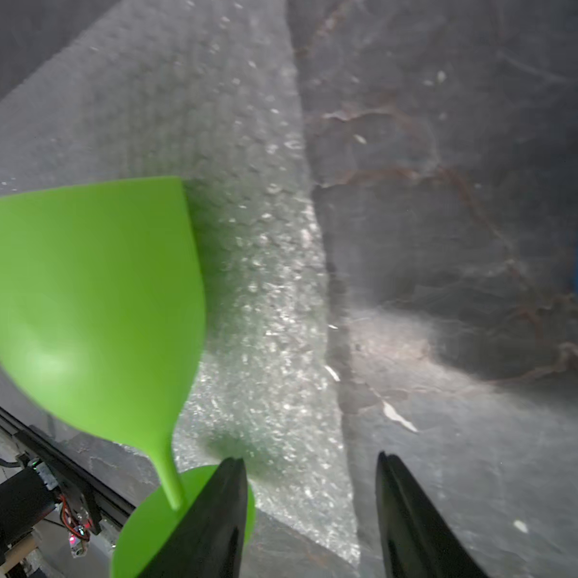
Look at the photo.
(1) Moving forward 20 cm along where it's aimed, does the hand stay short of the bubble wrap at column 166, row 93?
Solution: Nope.
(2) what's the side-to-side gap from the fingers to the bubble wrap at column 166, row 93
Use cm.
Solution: Left 6.6 cm.
